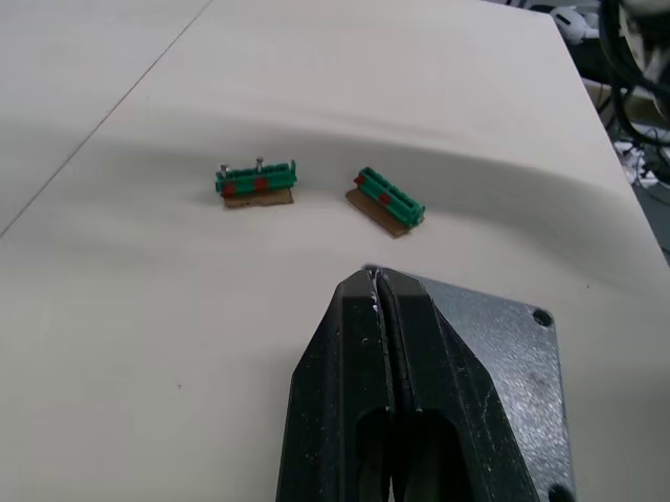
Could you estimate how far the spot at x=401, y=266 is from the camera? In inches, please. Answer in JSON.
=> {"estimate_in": 8.9}
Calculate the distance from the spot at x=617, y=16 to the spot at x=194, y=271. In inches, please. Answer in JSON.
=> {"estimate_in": 12.2}
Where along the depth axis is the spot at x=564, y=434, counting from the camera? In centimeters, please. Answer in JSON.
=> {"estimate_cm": 12.4}
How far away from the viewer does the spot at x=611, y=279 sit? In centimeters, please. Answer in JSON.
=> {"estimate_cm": 23.1}
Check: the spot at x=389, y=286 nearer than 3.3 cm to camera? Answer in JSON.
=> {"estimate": false}
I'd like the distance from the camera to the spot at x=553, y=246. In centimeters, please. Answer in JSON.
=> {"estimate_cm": 24.4}
